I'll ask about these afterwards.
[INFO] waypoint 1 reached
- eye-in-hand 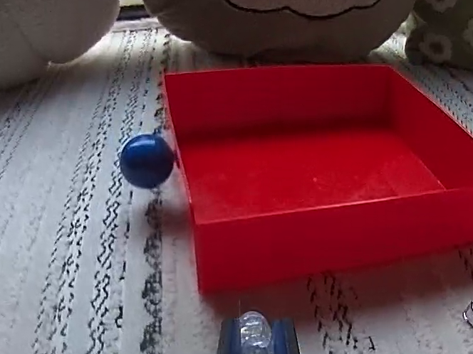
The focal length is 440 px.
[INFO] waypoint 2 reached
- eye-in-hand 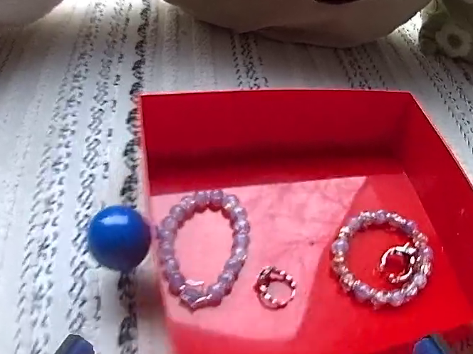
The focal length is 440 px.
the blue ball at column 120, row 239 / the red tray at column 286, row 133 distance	0.148 meters.
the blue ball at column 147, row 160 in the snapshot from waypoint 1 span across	0.034 meters.
